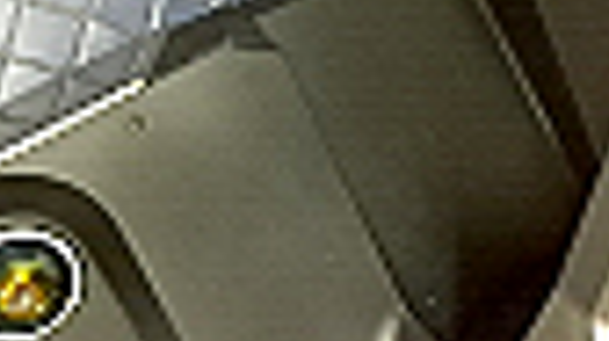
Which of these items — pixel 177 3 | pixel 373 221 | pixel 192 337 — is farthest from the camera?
pixel 177 3

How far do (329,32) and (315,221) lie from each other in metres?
0.135

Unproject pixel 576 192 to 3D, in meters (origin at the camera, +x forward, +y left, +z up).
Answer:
(0.489, -0.212, -0.017)

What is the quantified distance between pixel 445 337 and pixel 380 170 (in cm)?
12.3

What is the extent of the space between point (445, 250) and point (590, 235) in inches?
6.61

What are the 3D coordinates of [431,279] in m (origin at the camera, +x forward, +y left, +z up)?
(0.438, -0.087, -0.074)

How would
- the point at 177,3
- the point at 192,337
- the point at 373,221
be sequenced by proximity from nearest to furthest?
the point at 192,337, the point at 373,221, the point at 177,3

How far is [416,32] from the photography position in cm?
46.1

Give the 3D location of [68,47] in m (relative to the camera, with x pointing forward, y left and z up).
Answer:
(0.587, 0.202, 0.107)

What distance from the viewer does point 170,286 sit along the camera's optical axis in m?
0.353

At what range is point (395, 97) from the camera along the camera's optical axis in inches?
17.55

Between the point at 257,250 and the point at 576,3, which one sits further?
the point at 576,3

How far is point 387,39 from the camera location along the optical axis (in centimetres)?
45.3

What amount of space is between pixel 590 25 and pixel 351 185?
21.8cm

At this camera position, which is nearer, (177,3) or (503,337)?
(503,337)

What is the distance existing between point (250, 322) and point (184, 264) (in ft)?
0.160

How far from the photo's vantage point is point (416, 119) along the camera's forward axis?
44.8cm

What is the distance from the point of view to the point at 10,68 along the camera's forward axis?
570mm

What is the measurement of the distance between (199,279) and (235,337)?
0.038m

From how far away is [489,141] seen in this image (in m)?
0.466

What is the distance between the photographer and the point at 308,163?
1.243 ft

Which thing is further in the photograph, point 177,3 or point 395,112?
point 177,3

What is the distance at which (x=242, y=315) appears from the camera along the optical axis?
1.196ft
